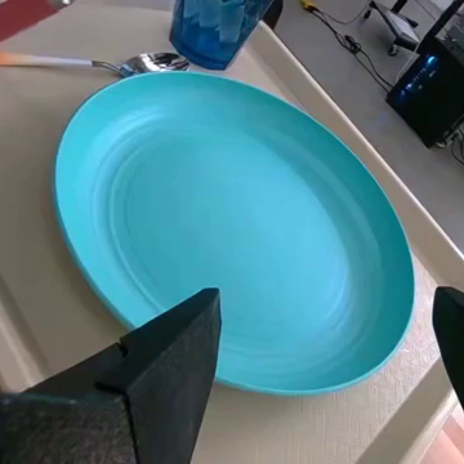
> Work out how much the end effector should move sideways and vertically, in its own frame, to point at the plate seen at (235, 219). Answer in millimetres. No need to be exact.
52 left / 40 down
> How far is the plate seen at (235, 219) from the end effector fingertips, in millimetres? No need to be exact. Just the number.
193
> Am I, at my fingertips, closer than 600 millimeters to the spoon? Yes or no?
yes
